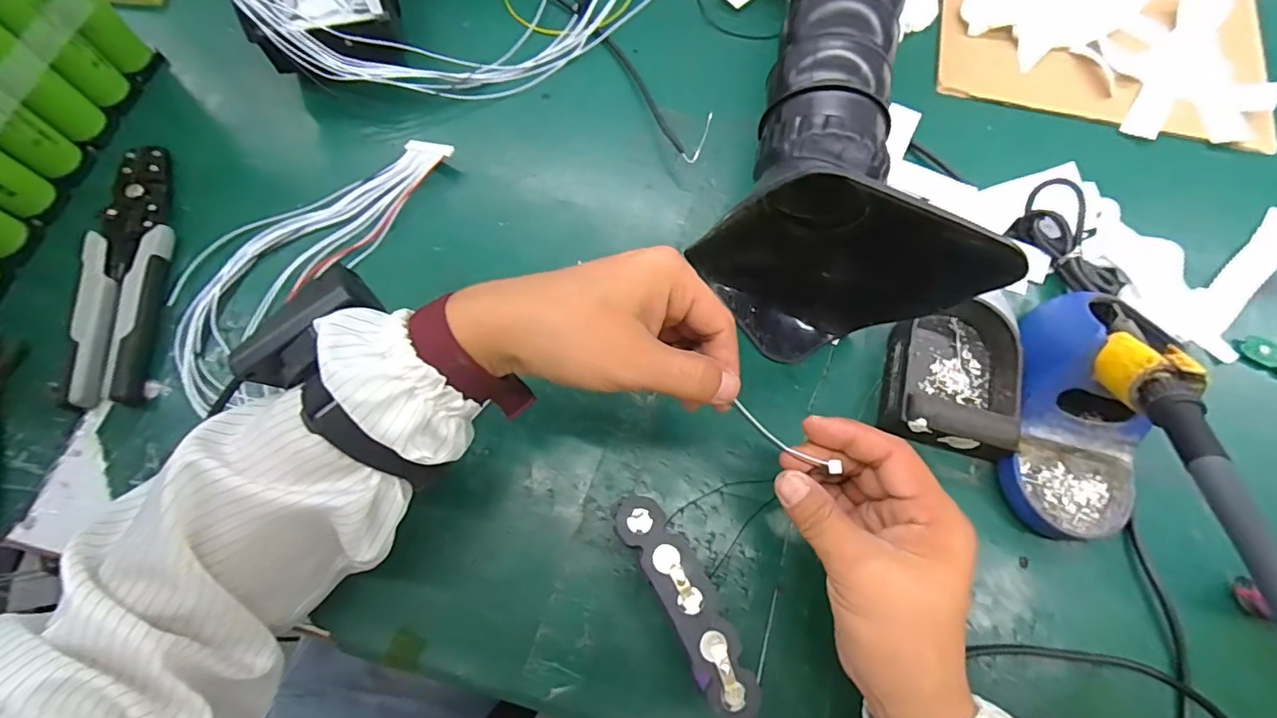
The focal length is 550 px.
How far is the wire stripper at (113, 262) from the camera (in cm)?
38.6
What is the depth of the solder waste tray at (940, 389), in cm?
36.9
